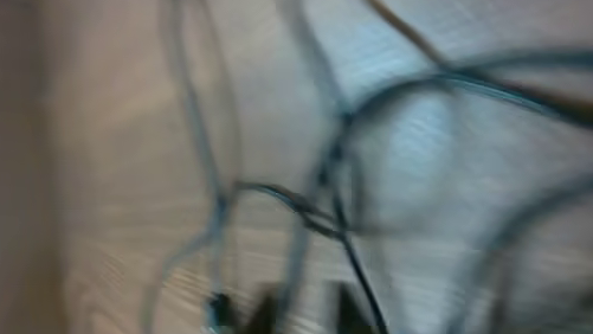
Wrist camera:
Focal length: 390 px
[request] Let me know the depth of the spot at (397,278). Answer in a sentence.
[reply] In this image, the depth of the spot at (397,278) is roughly 139 mm.
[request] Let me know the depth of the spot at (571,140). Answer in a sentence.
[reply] In this image, the depth of the spot at (571,140) is roughly 94 mm.
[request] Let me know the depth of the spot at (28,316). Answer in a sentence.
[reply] In this image, the depth of the spot at (28,316) is roughly 649 mm.
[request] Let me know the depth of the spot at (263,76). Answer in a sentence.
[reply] In this image, the depth of the spot at (263,76) is roughly 187 mm.
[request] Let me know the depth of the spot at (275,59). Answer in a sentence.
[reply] In this image, the depth of the spot at (275,59) is roughly 179 mm.
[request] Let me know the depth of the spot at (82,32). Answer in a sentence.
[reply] In this image, the depth of the spot at (82,32) is roughly 429 mm.
